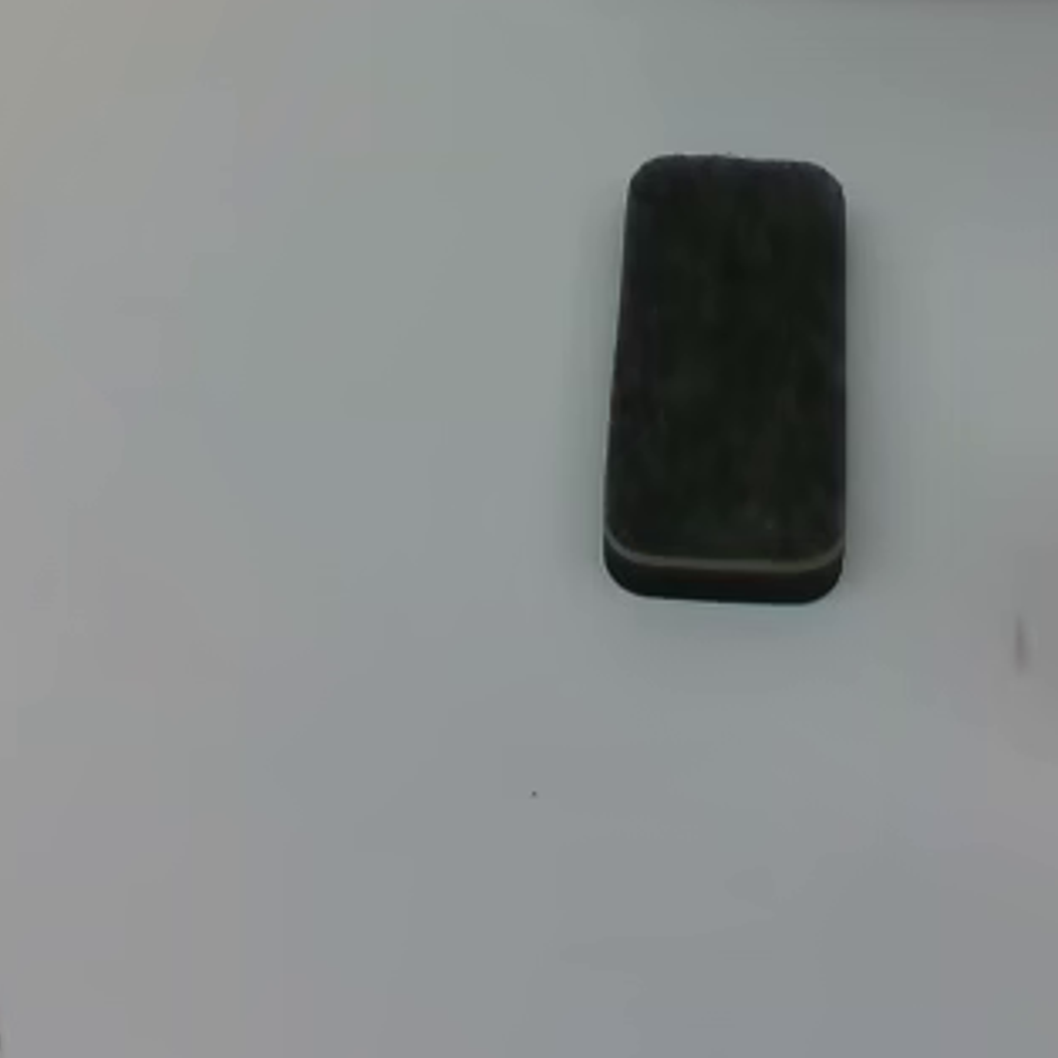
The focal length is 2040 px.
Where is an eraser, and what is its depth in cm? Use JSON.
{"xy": [729, 379], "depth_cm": 37.8}
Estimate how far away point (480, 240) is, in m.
0.42
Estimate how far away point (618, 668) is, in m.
0.36
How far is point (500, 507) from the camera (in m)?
0.38
